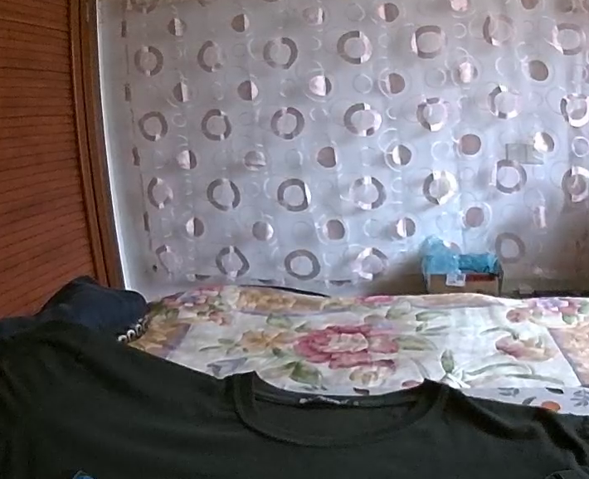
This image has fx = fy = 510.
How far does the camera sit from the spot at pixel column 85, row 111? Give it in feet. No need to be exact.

4

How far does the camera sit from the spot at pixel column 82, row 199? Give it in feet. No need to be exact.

4

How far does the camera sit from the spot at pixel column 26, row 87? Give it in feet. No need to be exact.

4

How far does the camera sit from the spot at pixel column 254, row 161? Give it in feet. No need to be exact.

7

